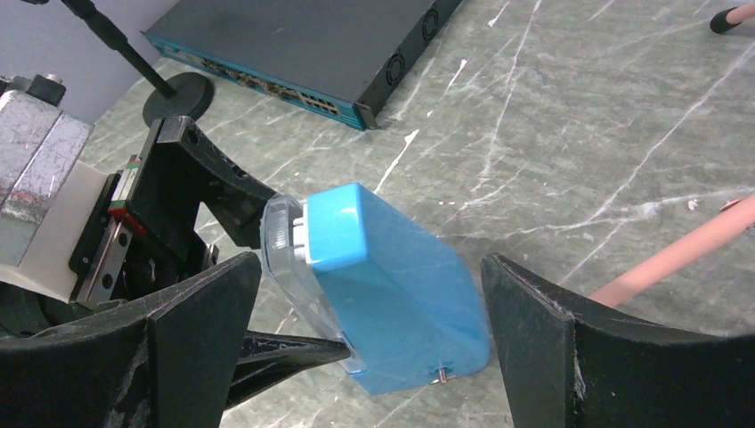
From the camera's view, which side of the pink tripod leg at 727,226 should I push, right or left, to slide it toward the blue metronome at 376,281?
Answer: right
Sweeping your gaze from the left side of the picture, which of the pink tripod leg at 727,226 or the blue metronome at 376,281 would you notice earlier?
Answer: the blue metronome
